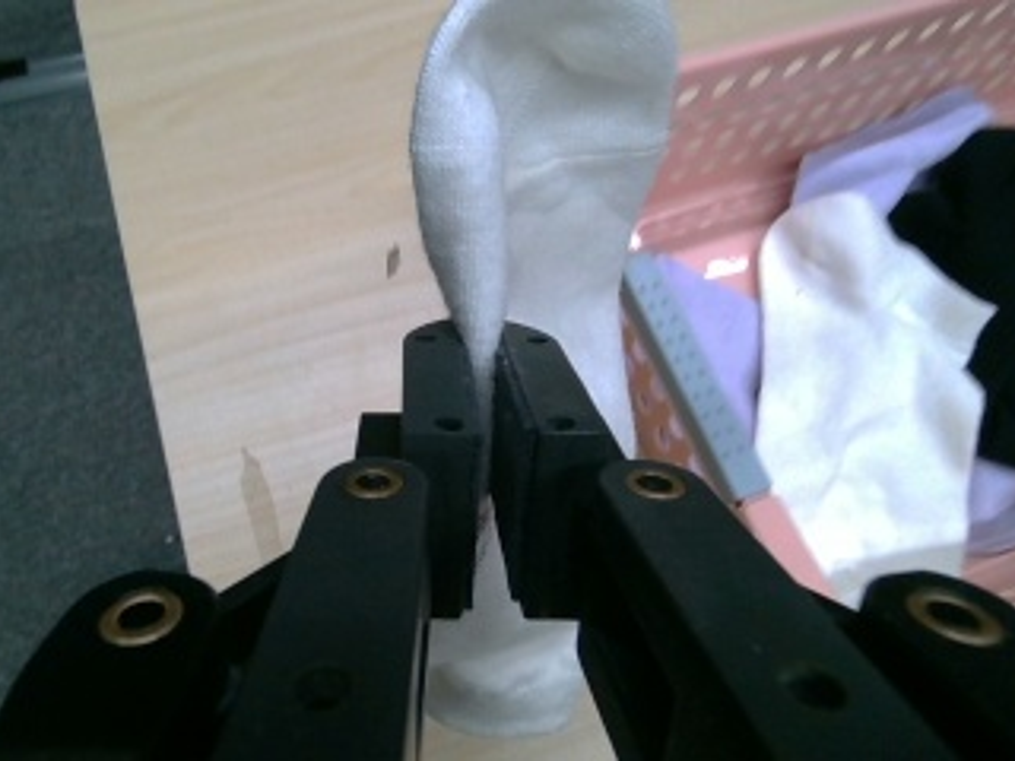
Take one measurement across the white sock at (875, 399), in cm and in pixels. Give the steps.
True span ≈ 7.8 cm
Edge pixels: (763, 397), (982, 401)
Apparent span = √((982 - 763)² + (401 - 397)²) = 219 px
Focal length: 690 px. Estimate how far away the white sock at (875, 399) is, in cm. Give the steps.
Distance from the camera = focal length · true span / apparent span = 690 · 7.8 / 219 = 24.6 cm
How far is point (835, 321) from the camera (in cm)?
27.8
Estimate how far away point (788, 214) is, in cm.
29.2
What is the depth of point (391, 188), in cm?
31.8
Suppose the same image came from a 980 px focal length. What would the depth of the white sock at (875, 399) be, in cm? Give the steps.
Distance from the camera = focal length · true span / apparent span = 980 · 7.8 / 219 = 34.9 cm
